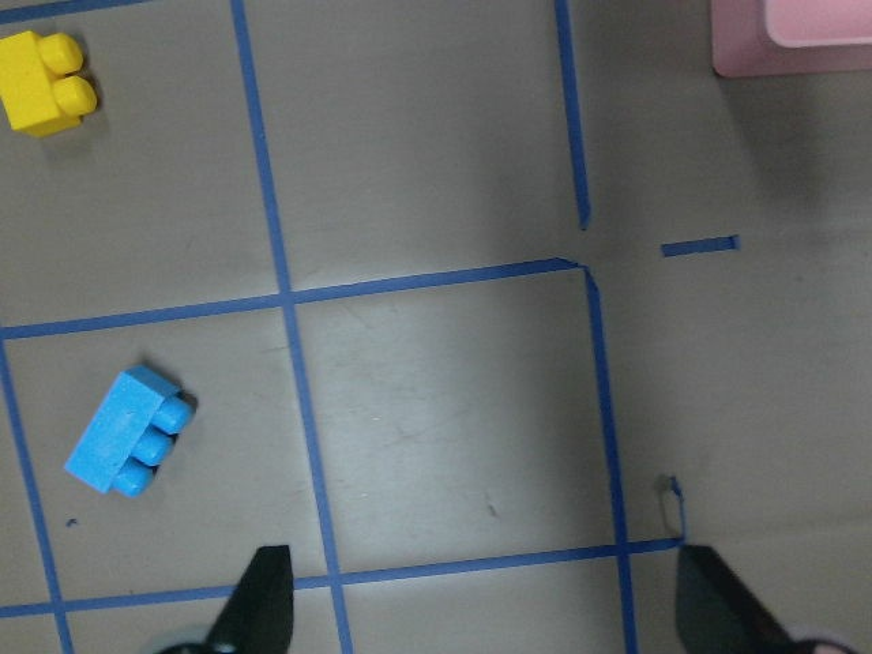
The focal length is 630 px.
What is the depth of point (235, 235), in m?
0.494
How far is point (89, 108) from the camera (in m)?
0.468
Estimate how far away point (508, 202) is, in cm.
48.6
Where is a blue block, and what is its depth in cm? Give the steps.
Pixel: (126, 442)
Endpoints: (96, 488), (165, 380)
Size in pixels = sqrt((165 - 96)^2 + (488 - 380)^2) = 128 px
Physical size: about 9.9 cm
Depth = focal length * physical size / size in pixels = 630 * 9.9 / 128 = 48.7 cm
